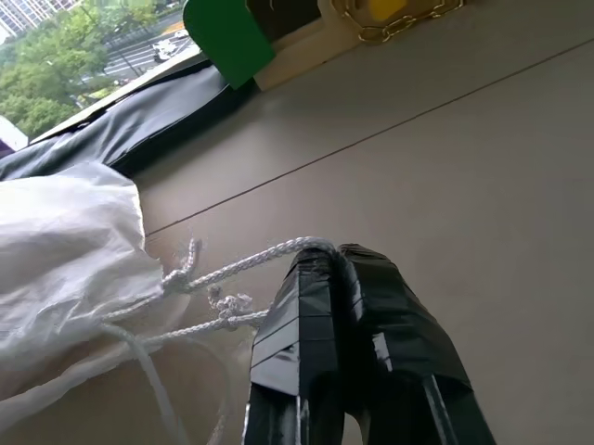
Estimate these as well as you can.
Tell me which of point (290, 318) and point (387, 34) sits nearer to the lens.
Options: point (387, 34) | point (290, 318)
point (290, 318)
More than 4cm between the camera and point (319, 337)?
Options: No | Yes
Yes
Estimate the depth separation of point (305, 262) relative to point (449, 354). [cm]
2.4cm
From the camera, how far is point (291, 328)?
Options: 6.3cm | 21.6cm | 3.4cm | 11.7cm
6.3cm
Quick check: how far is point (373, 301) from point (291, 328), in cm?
1.5cm
